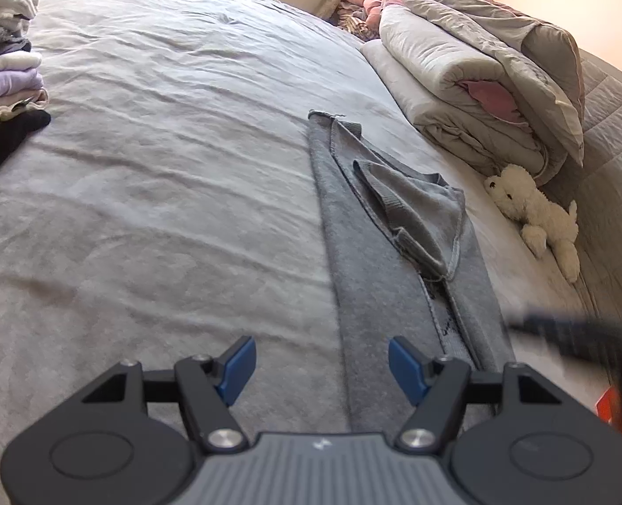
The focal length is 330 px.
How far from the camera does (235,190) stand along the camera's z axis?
25.8 cm

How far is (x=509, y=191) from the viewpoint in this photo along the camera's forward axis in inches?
23.97

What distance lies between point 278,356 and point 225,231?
3.72 inches

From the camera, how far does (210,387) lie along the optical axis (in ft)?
0.271

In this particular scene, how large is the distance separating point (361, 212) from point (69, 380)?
10.90 inches

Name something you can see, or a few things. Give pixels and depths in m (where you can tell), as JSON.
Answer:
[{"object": "grey sweater", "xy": [370, 272], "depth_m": 0.258}, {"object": "grey bed", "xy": [171, 175], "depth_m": 0.232}, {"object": "sleeve", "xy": [418, 214]}, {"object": "white plush dog", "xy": [537, 214], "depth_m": 0.589}]

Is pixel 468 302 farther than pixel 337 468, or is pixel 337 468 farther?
pixel 468 302

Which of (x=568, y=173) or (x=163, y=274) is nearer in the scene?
(x=163, y=274)

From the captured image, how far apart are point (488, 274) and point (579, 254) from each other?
1.712 ft

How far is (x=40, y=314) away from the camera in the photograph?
4.96 inches

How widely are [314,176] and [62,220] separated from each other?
0.775 ft

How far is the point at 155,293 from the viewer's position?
6.78 inches

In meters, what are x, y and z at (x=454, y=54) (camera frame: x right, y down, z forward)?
(0.320, -0.454, 0.599)

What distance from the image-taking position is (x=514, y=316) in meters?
0.390

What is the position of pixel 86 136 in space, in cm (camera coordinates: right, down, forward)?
(-18.1, -9.5, 20.9)

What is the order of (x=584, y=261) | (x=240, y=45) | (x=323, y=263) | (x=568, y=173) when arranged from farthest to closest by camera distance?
(x=568, y=173)
(x=584, y=261)
(x=240, y=45)
(x=323, y=263)

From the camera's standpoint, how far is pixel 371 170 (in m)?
0.371

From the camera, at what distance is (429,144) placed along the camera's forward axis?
0.630 m
